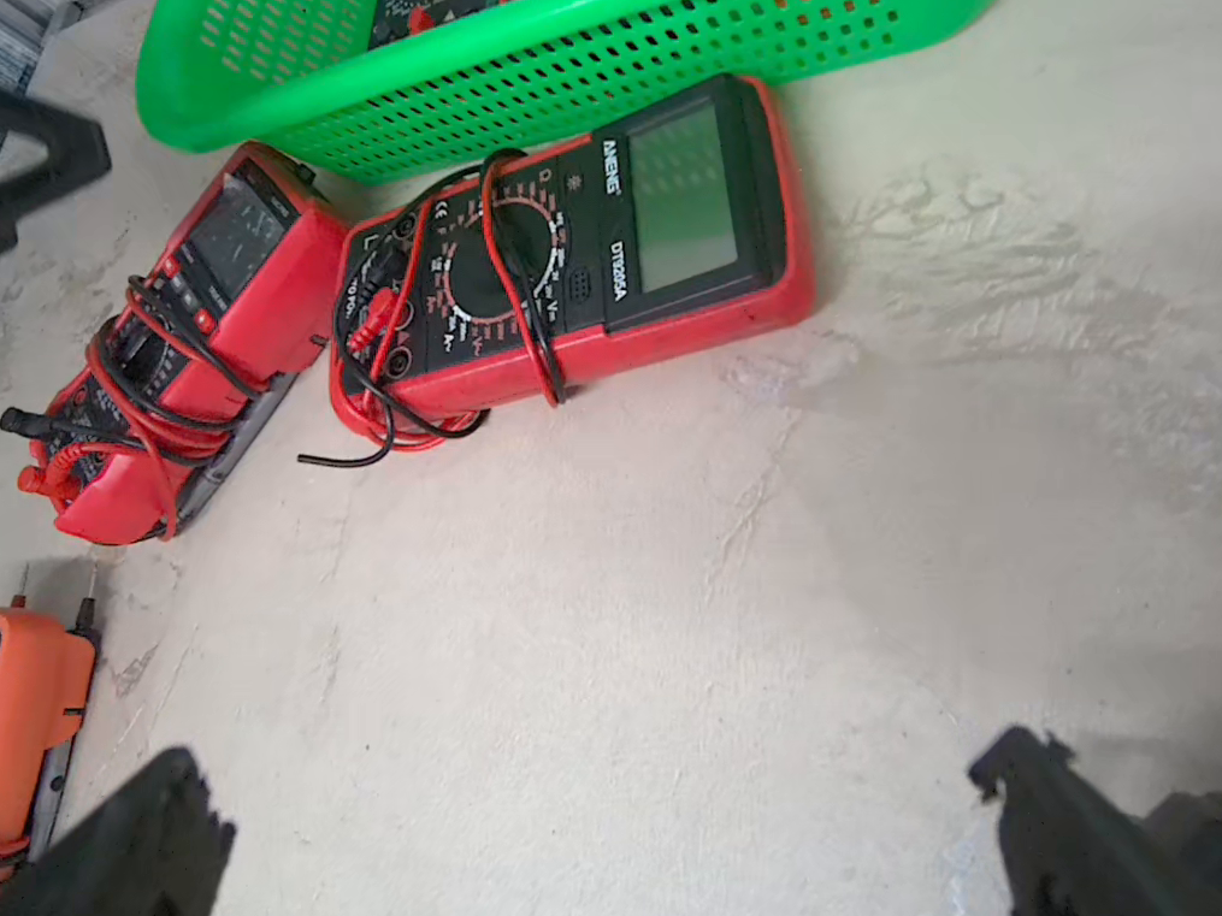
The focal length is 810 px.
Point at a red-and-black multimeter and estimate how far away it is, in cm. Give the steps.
Location: (650, 222)
Edge pixels: (339, 338), (800, 185)
Size in pixels = √((800 − 339)² + (338 − 185)²) = 486 px
Real size ≈ 17.9 cm
Distance = focal length × real size ÷ size in pixels = 810 × 17.9 ÷ 486 = 29.8 cm
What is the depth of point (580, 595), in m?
0.279
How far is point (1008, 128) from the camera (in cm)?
26.5
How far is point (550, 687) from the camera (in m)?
0.271
